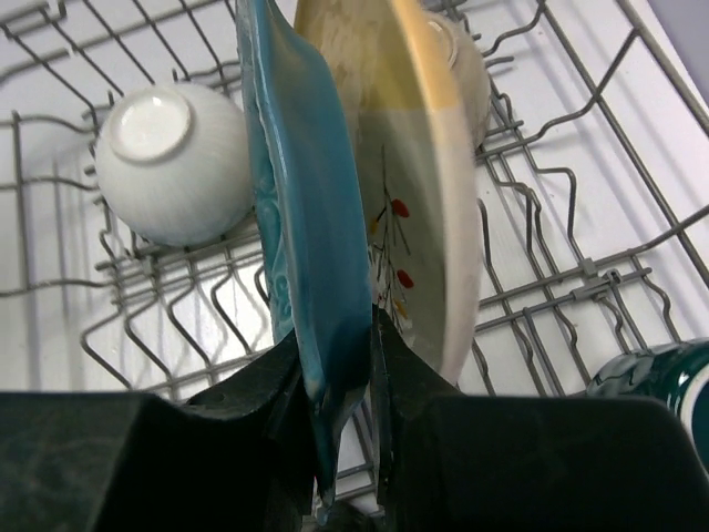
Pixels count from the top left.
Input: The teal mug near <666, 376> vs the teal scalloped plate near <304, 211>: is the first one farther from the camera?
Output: yep
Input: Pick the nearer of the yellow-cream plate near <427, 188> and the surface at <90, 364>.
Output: the yellow-cream plate near <427, 188>
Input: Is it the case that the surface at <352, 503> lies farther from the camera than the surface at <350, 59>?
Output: yep
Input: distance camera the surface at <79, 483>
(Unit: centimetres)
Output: 3.2 cm
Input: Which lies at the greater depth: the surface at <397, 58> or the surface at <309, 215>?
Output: the surface at <397, 58>
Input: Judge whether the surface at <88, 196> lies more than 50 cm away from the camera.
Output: nope
